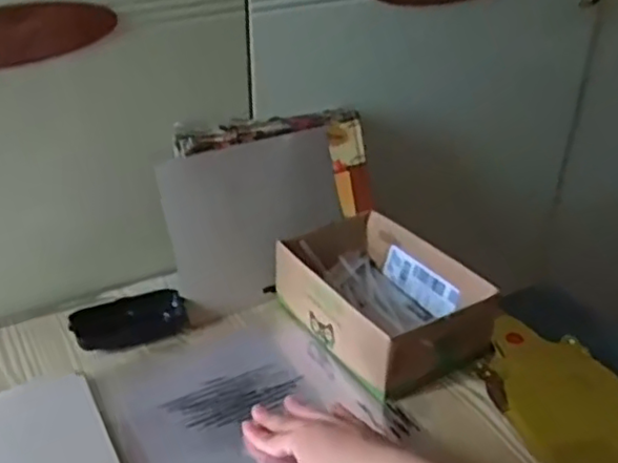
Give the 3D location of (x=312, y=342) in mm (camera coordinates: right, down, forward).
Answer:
(3, 110, 671)

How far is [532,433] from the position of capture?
1.860ft

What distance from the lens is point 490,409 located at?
23.10 inches

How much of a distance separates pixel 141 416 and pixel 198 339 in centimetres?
12.2

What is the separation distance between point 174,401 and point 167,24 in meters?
0.399

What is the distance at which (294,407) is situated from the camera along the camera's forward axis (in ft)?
1.876

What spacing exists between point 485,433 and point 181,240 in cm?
33.5

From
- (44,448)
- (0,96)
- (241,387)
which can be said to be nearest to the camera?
(44,448)

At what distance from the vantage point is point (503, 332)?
2.182 feet

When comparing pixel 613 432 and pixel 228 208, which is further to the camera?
pixel 228 208

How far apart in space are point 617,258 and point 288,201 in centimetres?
66.7

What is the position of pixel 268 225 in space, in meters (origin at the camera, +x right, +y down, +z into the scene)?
(-0.043, -0.007, 0.721)

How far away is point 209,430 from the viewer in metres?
0.553

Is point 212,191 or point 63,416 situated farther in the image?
point 212,191

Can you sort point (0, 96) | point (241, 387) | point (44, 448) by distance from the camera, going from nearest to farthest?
point (44, 448) → point (241, 387) → point (0, 96)

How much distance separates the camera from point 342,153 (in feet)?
2.478

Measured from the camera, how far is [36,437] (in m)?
0.535

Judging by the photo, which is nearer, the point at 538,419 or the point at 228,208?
the point at 538,419

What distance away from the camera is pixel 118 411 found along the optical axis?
22.10 inches

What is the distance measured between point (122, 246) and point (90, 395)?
0.707 ft

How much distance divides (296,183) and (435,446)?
0.311 meters

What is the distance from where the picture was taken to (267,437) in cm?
53.0

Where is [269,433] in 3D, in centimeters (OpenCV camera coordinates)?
(-3.2, 16.3, 54.4)
